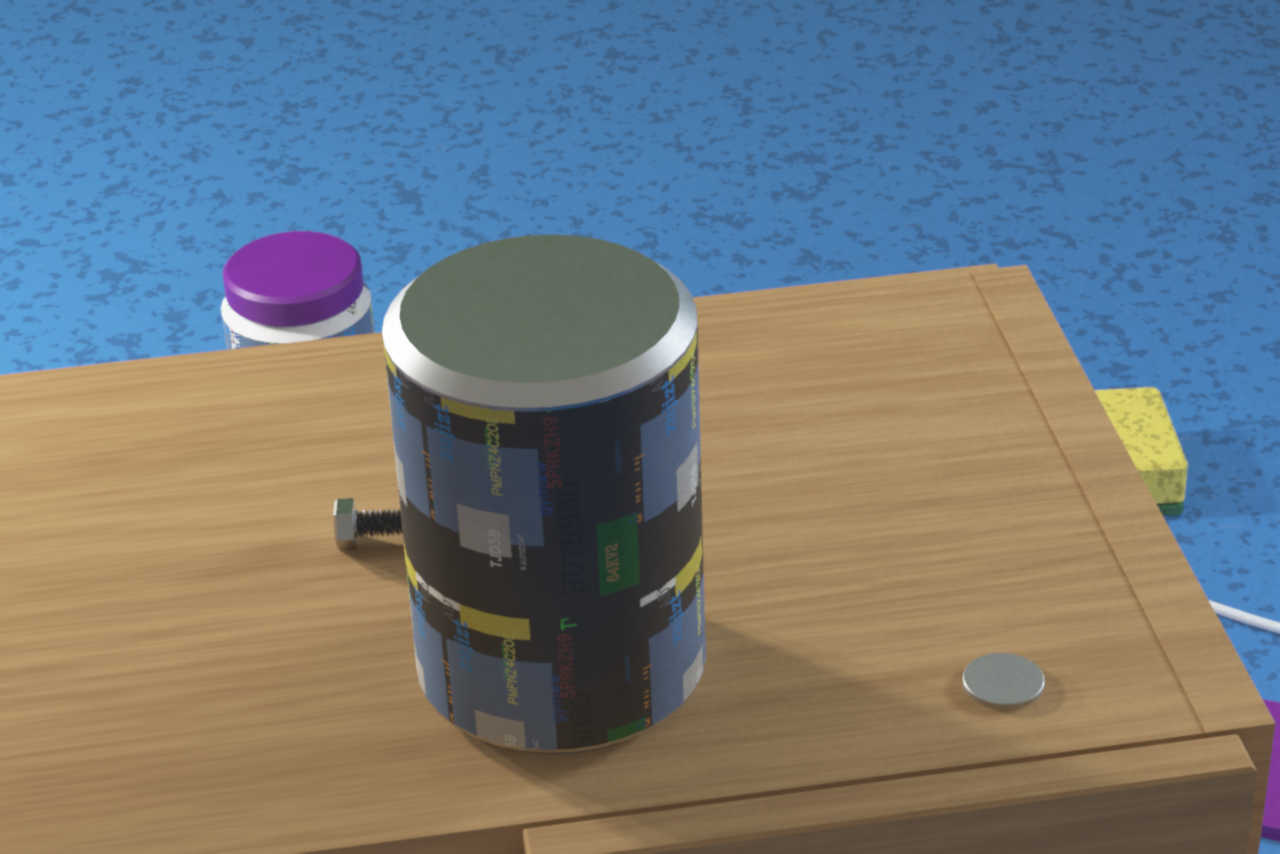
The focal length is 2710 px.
Checking: how far is the coin @ 1003,681 from my camera right now? Roughly is fine. Tell me briefly.
=> The coin @ 1003,681 appears at a camera distance of 685mm.
The point at 1271,556 — depth? Roughly is fine. Tell me briefly.
=> From the lens, the point at 1271,556 is about 1169mm away.
If I'm looking through this camera, how far away is the can @ 550,489? Roughly is fine. Tell me briefly.
=> The camera is separated from the can @ 550,489 by 621mm.
Camera-to-point at 268,239 range? Roughly is fine. Use a full sentence.
=> As far as I can tell, the point at 268,239 is 1196mm from the camera.
From the camera, how far is the point at 1165,461? Roughly is fine. Tell me briefly.
=> The point at 1165,461 appears at a camera distance of 1181mm.
Tell me which of the point at 178,22 and the point at 1035,693 is more distant from the lens. Use a full sentence.
=> When the point at 178,22 and the point at 1035,693 are compared by camera distance, the farther is the point at 178,22.
